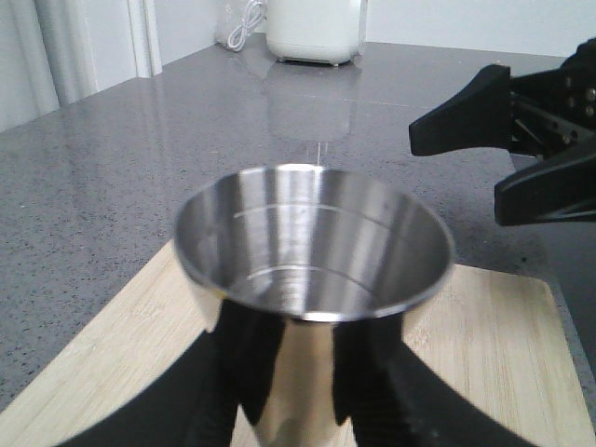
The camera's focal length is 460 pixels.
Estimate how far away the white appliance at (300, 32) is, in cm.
98.6
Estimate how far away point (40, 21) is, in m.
0.638
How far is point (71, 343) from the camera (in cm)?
26.1
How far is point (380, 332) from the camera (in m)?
0.064
